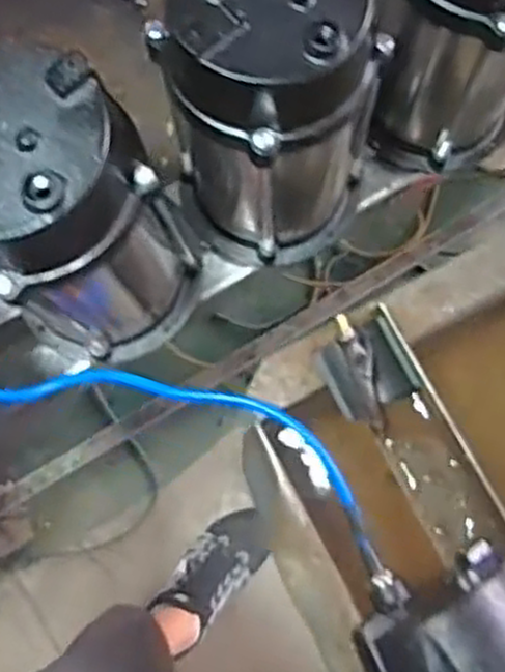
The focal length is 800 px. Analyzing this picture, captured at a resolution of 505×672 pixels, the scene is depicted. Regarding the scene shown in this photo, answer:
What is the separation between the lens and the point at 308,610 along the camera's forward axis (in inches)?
23.45

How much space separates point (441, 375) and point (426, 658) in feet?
1.322

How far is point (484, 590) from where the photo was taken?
487mm

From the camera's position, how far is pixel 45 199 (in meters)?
0.380

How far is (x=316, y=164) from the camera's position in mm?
542

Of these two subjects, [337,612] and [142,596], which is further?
[142,596]

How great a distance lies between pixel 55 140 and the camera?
0.393 metres

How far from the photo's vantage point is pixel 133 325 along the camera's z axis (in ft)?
2.009

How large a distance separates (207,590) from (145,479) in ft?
0.689

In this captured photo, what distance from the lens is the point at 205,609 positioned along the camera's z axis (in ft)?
4.098

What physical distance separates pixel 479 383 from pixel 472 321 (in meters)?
0.064

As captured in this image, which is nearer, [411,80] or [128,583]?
[411,80]

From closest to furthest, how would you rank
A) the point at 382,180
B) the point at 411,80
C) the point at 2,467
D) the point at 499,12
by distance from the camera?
the point at 499,12, the point at 411,80, the point at 382,180, the point at 2,467

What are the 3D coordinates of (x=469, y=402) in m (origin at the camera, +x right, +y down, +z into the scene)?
(0.224, 0.067, 0.830)

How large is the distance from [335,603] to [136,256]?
287 mm

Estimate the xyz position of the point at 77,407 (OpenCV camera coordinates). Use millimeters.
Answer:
(-274, 109, 1296)

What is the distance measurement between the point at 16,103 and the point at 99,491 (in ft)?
3.411

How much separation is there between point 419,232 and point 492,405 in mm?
668

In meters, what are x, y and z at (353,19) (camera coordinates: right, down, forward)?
(0.052, -0.166, 0.403)

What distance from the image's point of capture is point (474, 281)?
62.7 centimetres

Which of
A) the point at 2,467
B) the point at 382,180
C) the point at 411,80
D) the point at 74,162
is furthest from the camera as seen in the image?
the point at 2,467

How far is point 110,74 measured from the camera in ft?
2.195

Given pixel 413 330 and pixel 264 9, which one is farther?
pixel 413 330
